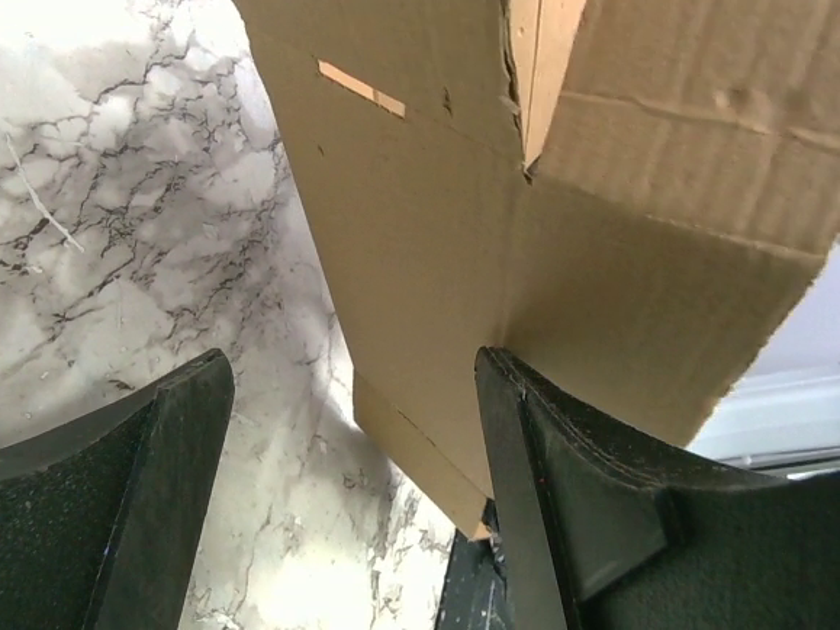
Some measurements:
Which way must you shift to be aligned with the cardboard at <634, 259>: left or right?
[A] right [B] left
A
